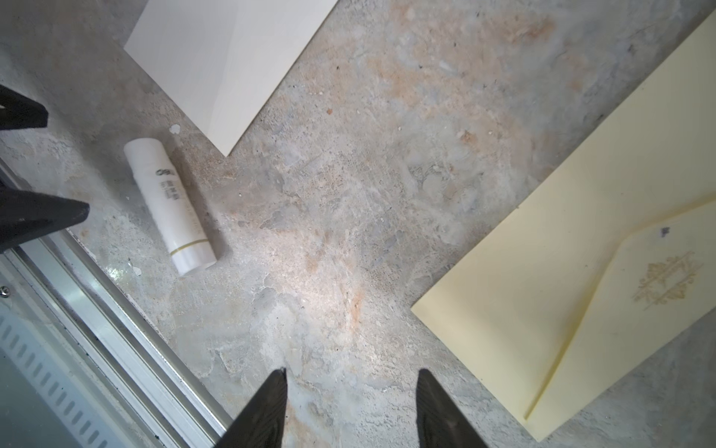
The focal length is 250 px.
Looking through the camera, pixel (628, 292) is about 14.1cm away.
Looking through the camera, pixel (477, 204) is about 15.4cm away.
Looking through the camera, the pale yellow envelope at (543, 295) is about 15.0cm away.
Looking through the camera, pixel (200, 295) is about 19.7cm away.
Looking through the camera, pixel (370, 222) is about 16.7cm away.
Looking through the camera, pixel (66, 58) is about 19.6cm away.
